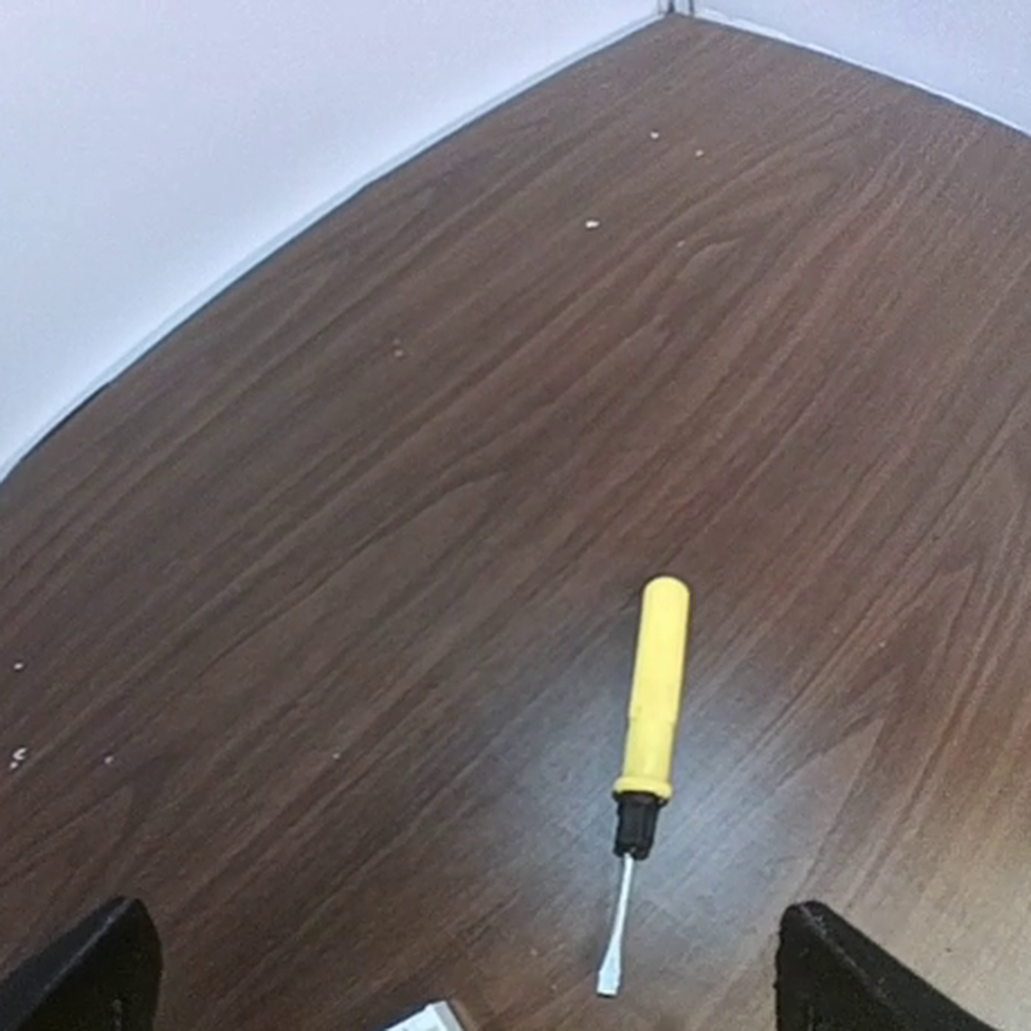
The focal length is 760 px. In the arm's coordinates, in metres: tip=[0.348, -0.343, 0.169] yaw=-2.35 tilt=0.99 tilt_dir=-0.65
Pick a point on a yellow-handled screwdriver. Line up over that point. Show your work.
Yellow-handled screwdriver: pixel (645, 787)
Where the gripper would land: (556, 967)
Offset right in the image ≈ 0.032 m
Offset up in the image ≈ 0.057 m
Image right, in the arm's axes = (cos(yaw), sin(yaw)) = (cos(-2.35), sin(-2.35)) = (-0.703, -0.711)
Image up, in the arm's axes = (-sin(yaw), cos(yaw)) = (0.711, -0.703)
Move = offset right * image right + offset up * image up = 0.032 * (-0.703, -0.711) + 0.057 * (0.711, -0.703) = (0.018, -0.063) m
Goal = tip + move = (0.348, -0.343) + (0.018, -0.063) = (0.366, -0.406) m
Distance to move = sqrt(0.018^2 + (-0.063)^2) = 0.066 m
Lined up already (within 0.02 m)? 0.066 >= 0.02, so no
